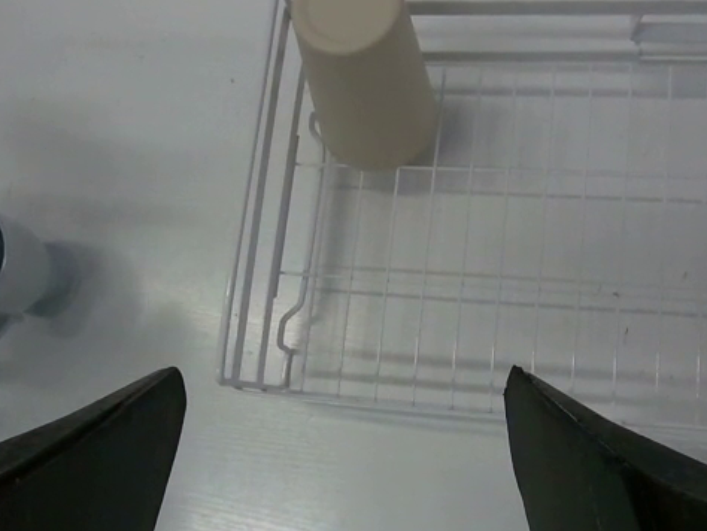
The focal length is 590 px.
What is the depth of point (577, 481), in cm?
9.9
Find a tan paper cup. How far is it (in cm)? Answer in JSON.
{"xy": [363, 63], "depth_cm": 31.9}
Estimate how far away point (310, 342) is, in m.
0.46
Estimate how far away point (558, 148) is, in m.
0.46
